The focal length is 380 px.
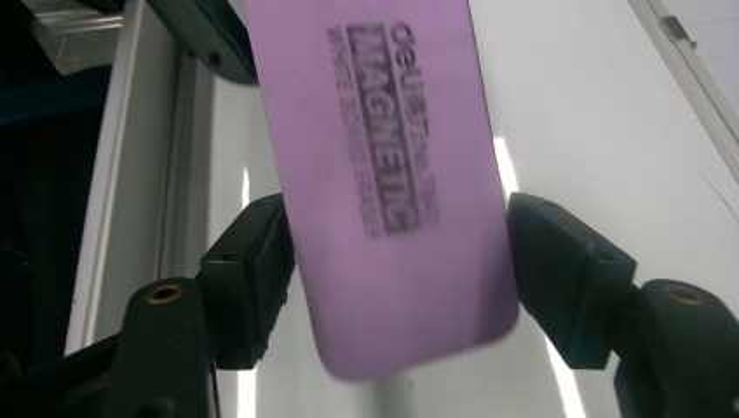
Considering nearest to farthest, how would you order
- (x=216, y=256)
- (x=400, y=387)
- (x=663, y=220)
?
1. (x=216, y=256)
2. (x=400, y=387)
3. (x=663, y=220)

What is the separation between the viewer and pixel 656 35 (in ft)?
0.73

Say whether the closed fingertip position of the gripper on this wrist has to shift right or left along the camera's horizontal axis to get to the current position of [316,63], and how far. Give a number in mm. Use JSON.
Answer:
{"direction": "left", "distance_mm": 19}

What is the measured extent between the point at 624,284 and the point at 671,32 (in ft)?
0.77

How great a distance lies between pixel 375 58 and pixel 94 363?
7.2cm

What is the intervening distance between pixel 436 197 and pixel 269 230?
0.04 metres

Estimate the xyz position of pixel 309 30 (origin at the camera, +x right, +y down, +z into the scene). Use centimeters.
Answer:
(-1.1, -3.5, 7.3)

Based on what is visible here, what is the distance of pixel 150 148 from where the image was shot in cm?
18.4

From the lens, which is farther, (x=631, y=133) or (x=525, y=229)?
(x=631, y=133)

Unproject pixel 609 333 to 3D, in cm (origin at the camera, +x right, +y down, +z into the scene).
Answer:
(4.2, 2.2, 6.5)

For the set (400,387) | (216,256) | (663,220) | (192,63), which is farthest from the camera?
(192,63)

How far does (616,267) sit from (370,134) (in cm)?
5.0

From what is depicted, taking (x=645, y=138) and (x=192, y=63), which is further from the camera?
(x=192, y=63)

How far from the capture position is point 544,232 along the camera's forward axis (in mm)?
78

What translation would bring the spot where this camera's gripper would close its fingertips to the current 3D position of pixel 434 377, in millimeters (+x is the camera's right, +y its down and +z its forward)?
(18, 60, 42)

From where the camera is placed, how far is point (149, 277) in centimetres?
17.3

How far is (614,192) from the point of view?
184 millimetres

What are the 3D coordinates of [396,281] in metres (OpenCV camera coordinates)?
(0.006, 0.015, 0.077)

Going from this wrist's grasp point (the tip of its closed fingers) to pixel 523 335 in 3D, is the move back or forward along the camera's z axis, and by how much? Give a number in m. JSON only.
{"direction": "forward", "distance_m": 0.047}

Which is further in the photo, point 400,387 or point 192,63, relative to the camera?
point 192,63

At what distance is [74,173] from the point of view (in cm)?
22.4

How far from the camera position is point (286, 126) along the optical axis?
7.3cm

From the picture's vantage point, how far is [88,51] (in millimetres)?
1132

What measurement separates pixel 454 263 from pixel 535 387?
107 millimetres

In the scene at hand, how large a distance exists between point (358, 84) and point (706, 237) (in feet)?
0.62

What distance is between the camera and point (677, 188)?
183 mm

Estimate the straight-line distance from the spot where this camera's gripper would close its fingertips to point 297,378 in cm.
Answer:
8.5
